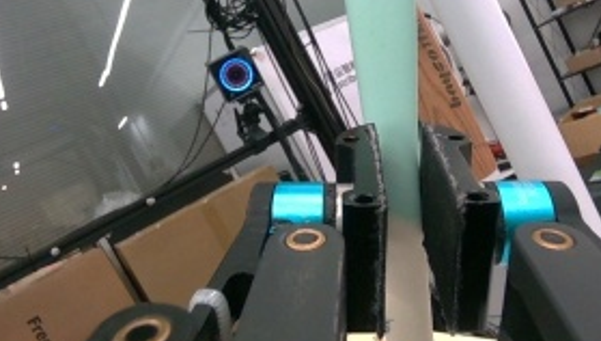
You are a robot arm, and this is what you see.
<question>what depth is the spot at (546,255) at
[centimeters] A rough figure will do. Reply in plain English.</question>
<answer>The distance between the lens and the spot at (546,255) is 6 cm.</answer>
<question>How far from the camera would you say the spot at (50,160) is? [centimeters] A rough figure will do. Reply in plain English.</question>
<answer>Measured from the camera, the spot at (50,160) is 263 cm away.</answer>
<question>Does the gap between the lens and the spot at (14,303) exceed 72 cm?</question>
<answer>Yes</answer>
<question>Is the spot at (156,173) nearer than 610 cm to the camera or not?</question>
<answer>Yes</answer>
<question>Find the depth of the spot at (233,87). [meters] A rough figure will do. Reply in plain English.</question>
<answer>Relative to the camera, the spot at (233,87) sits at a depth of 1.40 m.</answer>
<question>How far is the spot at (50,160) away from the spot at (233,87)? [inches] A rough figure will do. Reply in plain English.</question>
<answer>The distance separating the spot at (50,160) and the spot at (233,87) is roughly 66 in.</answer>
